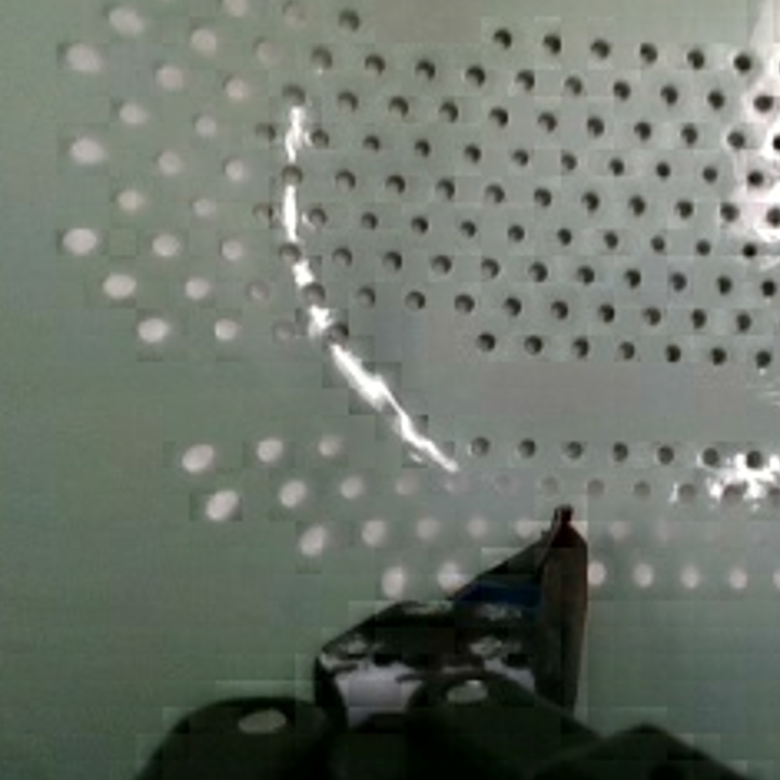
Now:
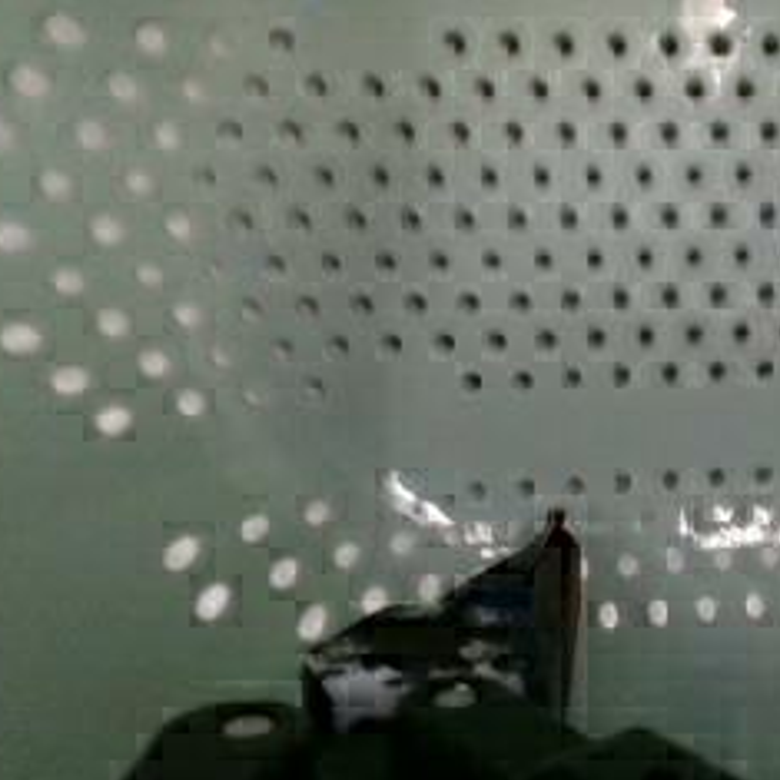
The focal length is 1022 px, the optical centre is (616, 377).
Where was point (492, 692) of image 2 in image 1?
on the gripper
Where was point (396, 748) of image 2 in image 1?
on the gripper
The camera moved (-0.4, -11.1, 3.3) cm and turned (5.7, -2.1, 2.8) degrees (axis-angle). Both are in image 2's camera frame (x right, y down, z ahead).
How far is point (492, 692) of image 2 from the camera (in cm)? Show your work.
Same point in image 1: it moves with the camera, so can't triangulate
Estimated depth ≈ 10.3 cm
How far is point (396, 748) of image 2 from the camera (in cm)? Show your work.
Same point in image 1: it moves with the camera, so can't triangulate
Estimated depth ≈ 10.2 cm
